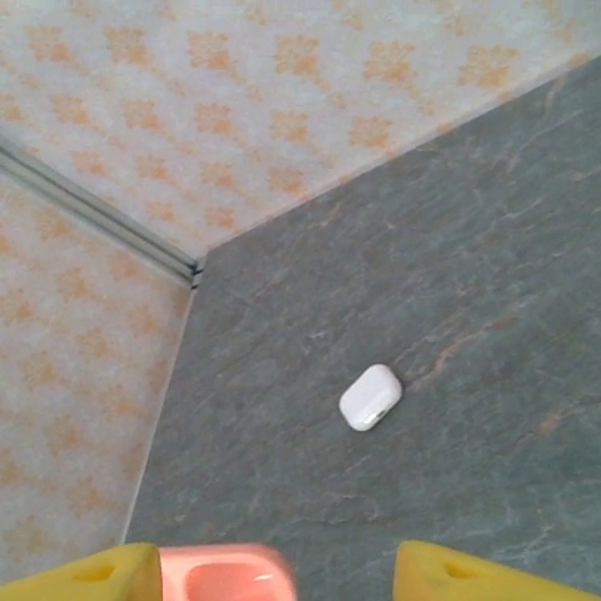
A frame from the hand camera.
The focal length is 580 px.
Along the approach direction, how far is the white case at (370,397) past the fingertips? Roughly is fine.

37 cm more.

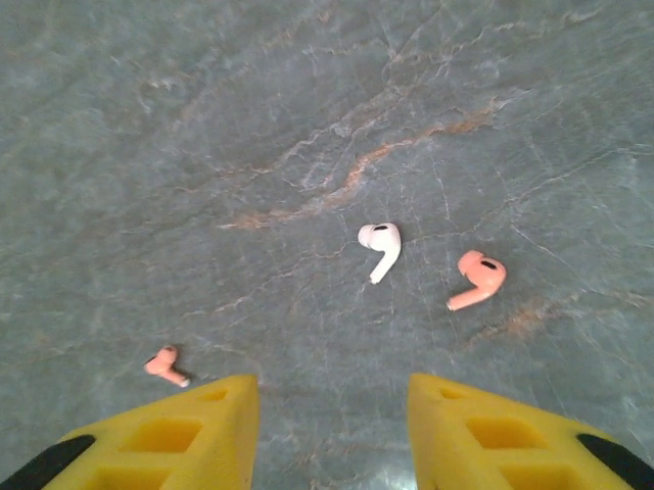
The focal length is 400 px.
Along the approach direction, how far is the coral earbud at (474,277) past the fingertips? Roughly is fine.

9 cm more.

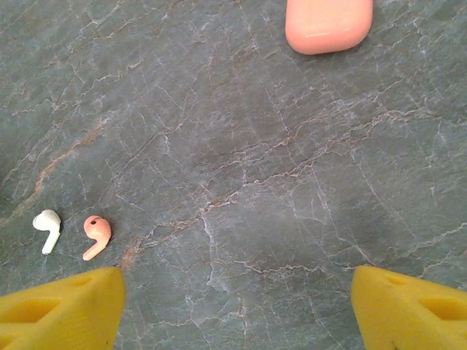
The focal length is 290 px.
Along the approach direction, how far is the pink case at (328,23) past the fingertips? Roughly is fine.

10 cm more.

